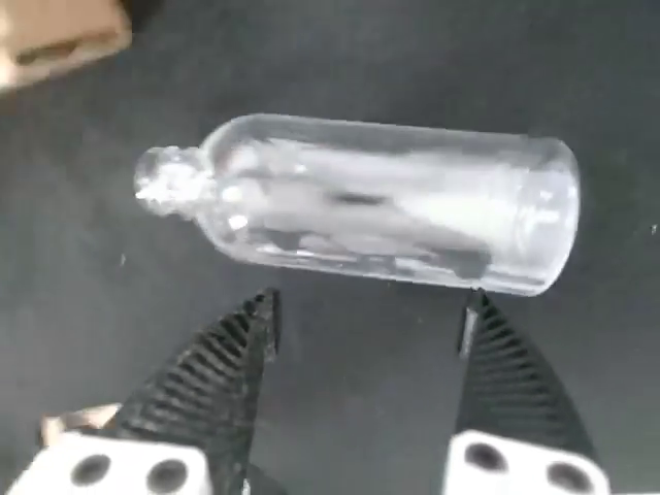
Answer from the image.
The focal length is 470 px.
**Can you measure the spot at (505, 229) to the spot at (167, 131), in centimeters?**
10.3 centimeters.

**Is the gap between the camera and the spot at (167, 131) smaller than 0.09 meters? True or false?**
False.

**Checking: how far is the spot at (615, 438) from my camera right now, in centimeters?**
19.3 centimeters.

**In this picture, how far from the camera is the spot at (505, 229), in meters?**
0.114 meters.

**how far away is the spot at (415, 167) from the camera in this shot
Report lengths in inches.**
4.5 inches.

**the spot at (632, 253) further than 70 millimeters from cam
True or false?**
True.

